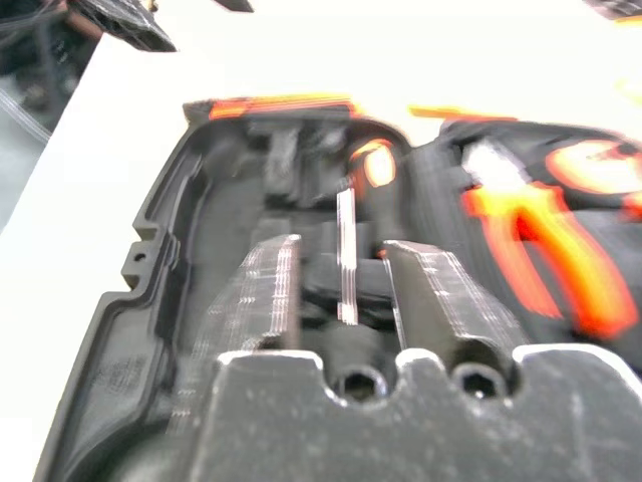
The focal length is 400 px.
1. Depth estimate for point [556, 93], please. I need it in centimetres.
36.3 centimeters
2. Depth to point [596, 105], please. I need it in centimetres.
34.5 centimeters
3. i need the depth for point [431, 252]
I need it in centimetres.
8.6 centimeters
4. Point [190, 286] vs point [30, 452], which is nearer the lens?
Point [30, 452]
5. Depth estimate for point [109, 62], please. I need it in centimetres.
36.6 centimeters
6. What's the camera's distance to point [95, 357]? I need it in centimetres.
14.2 centimeters
